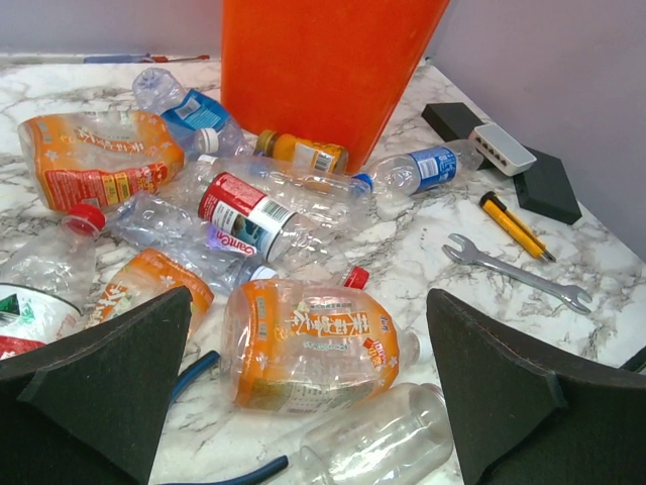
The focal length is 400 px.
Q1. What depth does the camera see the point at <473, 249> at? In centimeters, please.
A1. around 55.0 centimeters

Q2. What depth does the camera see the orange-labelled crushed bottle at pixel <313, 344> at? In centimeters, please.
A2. around 33.2 centimeters

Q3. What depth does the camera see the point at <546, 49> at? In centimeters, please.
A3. around 73.9 centimeters

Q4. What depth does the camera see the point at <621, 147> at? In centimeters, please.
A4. around 67.4 centimeters

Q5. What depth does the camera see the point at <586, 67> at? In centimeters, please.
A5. around 69.2 centimeters

